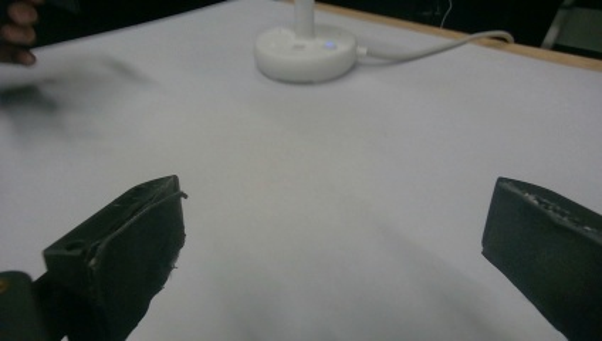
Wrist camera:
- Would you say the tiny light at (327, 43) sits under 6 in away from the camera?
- no
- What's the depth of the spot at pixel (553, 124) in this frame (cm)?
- 26.0 cm
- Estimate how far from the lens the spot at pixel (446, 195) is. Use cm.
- 20.5 cm
